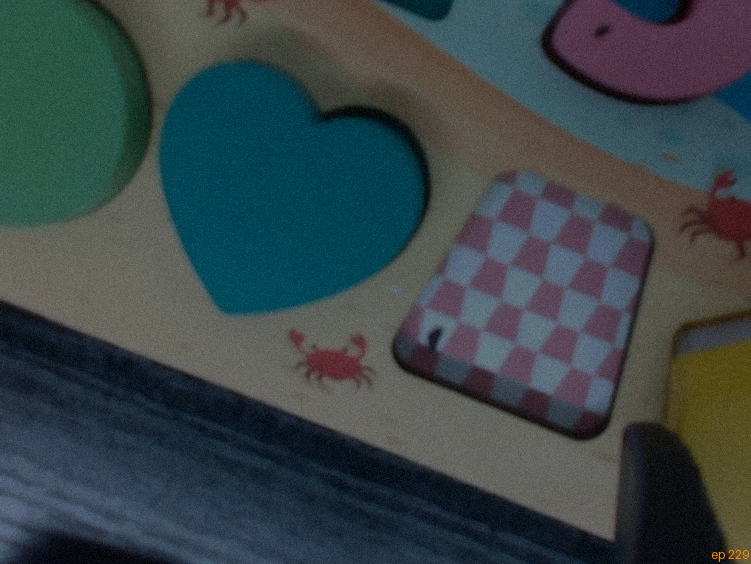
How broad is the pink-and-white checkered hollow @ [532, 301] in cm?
2.4 cm

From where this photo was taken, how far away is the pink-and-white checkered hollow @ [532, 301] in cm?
10.4 cm

